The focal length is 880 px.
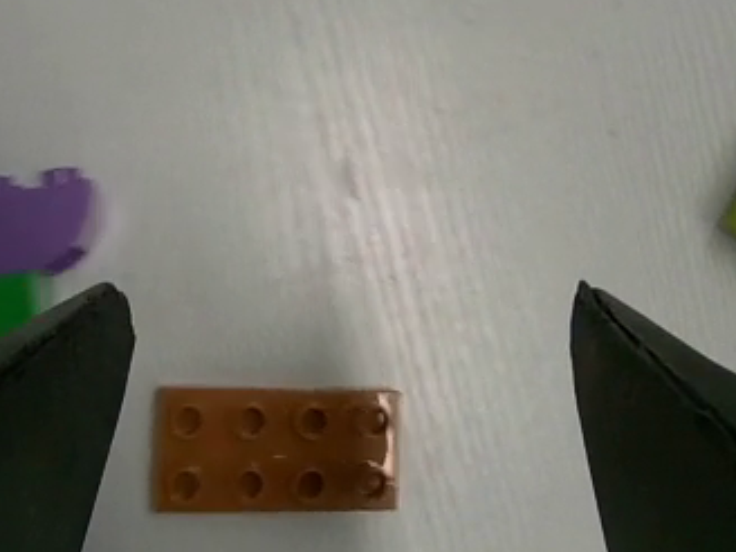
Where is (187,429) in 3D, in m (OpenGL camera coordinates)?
(-0.047, -0.040, -0.233)

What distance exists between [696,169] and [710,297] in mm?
40

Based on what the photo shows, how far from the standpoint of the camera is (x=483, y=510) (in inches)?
9.99

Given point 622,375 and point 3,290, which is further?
point 3,290

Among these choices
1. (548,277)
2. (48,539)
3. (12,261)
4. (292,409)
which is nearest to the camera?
(48,539)

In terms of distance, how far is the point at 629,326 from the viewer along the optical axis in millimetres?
124

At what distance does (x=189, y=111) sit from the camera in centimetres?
24.2

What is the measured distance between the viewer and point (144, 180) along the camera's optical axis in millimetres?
239

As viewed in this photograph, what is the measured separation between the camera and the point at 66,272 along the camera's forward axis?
0.234 metres

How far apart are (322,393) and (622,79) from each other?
13.2 centimetres

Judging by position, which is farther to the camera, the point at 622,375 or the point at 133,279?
the point at 133,279

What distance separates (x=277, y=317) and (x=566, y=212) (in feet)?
0.299

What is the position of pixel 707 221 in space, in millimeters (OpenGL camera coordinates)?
(105, 17, -269)

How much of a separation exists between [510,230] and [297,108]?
7.1 cm

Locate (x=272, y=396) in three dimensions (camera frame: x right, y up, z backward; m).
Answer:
(-0.025, -0.031, -0.237)

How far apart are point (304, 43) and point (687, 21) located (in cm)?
12.2

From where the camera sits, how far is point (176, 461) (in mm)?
232

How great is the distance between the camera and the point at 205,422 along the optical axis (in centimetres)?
23.0

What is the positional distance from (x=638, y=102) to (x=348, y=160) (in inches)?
3.65

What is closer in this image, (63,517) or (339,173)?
(63,517)

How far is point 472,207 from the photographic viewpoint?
0.838ft

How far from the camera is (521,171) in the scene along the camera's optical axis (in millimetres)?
259

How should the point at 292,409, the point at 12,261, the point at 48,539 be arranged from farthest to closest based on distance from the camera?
the point at 292,409 > the point at 12,261 > the point at 48,539
